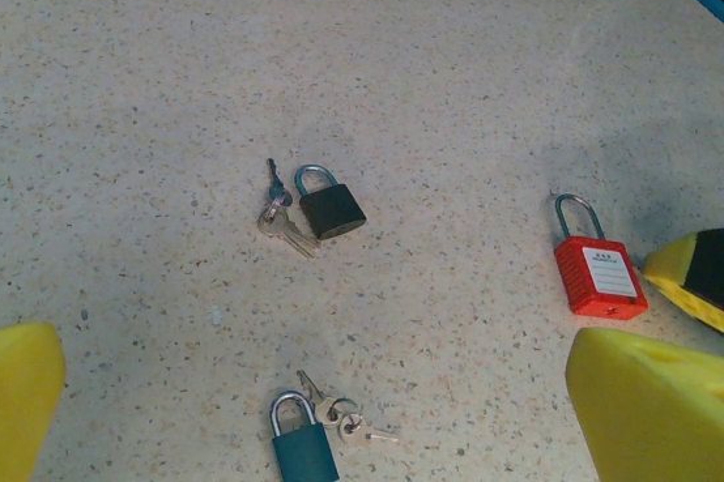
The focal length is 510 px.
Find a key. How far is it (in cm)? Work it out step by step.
Location: (275, 224)
Edges: (265, 211), (308, 257)
Apparent size = √((308 - 265)² + (257 - 211)²) = 63 px
Physical size ≈ 3.7 cm
Depth = focal length × physical size / apparent size = 510 × 3.7 / 63 = 30.0 cm
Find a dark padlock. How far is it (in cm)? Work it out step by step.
Location: (329, 208)
Edges: (302, 211), (346, 188)
Apparent size = √((346 - 302)² + (211 - 188)²) = 50 px
Physical size ≈ 3.2 cm
Depth = focal length × physical size / apparent size = 510 × 3.2 / 50 = 32.6 cm
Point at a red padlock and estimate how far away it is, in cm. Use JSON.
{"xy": [603, 289], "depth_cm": 29.7}
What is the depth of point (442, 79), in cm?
42.2
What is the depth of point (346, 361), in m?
0.262
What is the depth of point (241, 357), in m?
0.253
